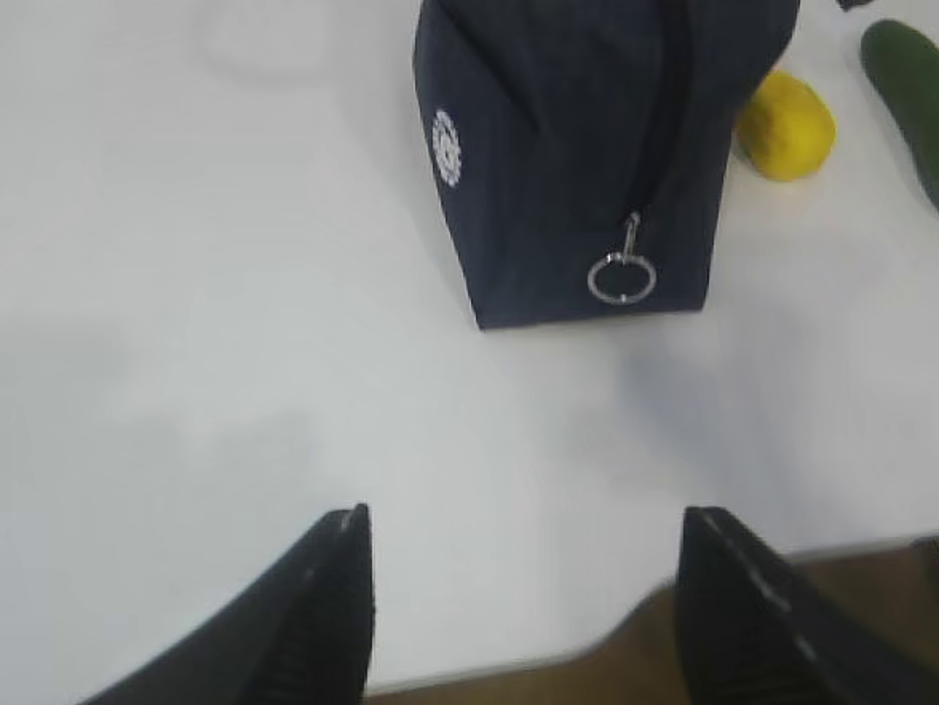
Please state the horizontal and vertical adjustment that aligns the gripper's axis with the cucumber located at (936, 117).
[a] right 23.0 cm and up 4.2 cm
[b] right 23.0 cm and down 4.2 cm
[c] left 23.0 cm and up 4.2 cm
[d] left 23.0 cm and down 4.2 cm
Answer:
a
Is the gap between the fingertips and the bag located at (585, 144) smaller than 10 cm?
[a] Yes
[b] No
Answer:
b
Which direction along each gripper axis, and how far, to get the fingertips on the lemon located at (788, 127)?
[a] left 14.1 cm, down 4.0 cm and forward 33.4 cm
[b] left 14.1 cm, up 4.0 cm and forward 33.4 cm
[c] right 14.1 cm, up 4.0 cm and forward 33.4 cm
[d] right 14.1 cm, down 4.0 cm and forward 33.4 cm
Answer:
c
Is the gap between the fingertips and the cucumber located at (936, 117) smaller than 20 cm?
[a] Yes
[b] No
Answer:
b
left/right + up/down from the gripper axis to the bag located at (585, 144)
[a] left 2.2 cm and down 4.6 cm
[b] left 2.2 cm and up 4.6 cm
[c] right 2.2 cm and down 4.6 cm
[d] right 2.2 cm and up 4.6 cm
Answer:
d
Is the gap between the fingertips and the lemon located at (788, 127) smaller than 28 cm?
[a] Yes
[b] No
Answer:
b
